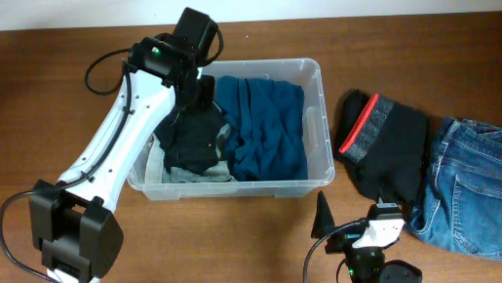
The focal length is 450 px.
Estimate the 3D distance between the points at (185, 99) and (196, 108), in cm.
6.4
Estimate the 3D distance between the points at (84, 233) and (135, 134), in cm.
12.6
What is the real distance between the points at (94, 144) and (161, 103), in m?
0.097
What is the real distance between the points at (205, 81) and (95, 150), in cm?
29.2
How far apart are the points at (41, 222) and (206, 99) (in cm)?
34.7
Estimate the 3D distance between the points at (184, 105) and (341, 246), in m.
0.340
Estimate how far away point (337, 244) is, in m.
0.708
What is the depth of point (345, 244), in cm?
71.2
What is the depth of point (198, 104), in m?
0.738
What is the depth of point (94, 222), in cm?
46.8
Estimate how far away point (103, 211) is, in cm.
47.3
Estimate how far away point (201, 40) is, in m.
0.640
